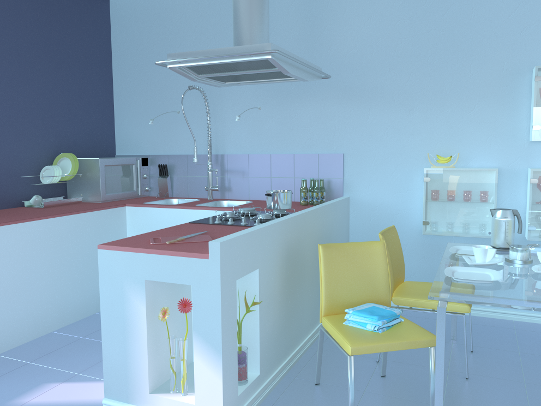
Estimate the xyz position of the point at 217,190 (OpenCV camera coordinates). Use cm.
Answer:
(-42, -10, 390)

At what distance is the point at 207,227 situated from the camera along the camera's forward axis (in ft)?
8.29

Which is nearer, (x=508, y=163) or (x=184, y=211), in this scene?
(x=508, y=163)

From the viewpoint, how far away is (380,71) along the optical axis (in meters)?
3.44

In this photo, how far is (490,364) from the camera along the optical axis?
2.58 meters

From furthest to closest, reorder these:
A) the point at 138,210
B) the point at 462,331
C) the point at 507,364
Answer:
the point at 138,210 > the point at 462,331 > the point at 507,364

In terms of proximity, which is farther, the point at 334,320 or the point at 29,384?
the point at 29,384

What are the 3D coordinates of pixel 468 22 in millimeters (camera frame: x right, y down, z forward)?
(1308, -1189, 3188)

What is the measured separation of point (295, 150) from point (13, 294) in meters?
2.16

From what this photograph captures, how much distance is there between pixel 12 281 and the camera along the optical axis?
2836 millimetres

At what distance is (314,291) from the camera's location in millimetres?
2915

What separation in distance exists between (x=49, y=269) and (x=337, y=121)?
7.31 ft

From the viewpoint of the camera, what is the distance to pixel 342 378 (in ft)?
8.01

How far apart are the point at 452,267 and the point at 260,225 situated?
2.94 ft

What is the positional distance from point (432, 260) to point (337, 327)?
1.59m

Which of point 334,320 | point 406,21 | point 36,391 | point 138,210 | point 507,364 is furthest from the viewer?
point 138,210

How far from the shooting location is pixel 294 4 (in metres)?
3.65

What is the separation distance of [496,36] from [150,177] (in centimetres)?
293

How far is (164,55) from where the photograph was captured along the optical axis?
4.15m

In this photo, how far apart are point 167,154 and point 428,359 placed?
2694 mm

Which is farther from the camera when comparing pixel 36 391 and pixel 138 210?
pixel 138 210

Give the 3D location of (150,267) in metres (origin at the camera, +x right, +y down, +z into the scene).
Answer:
(-0.49, 0.26, 1.97)

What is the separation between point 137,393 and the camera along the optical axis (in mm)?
2065
